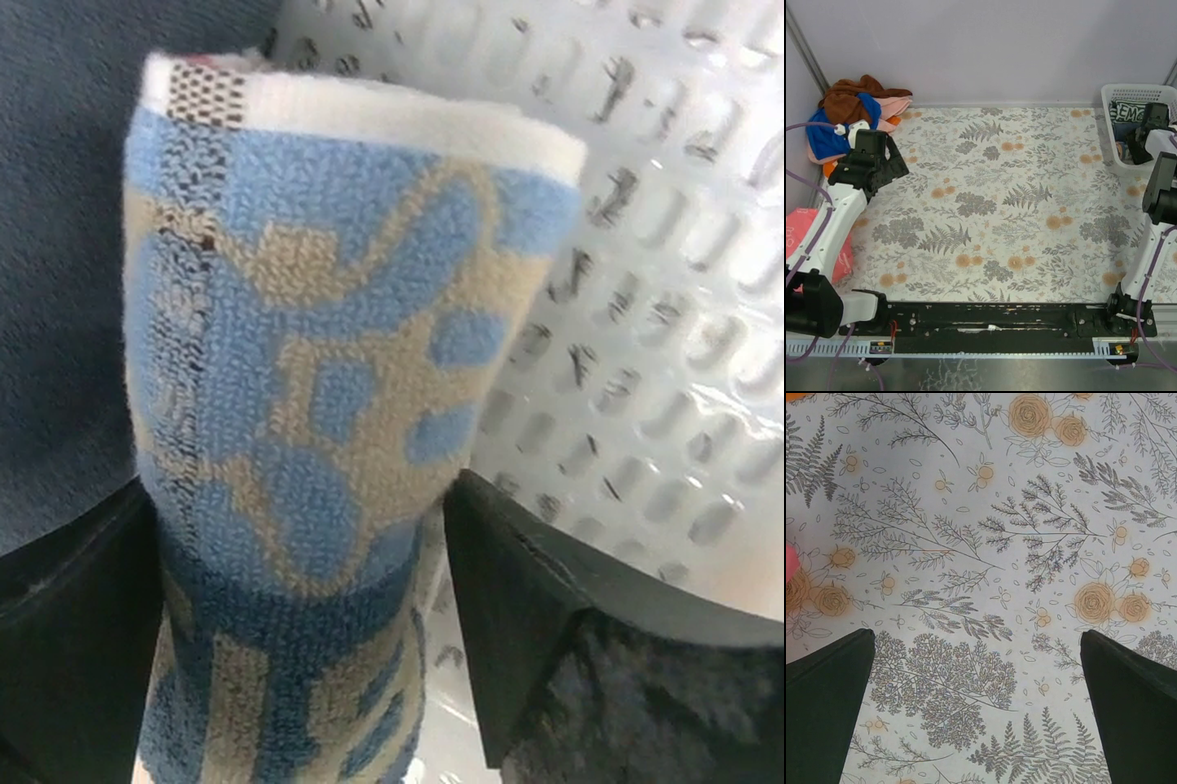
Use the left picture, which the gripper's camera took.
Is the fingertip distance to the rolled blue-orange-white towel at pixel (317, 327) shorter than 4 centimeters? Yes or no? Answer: no
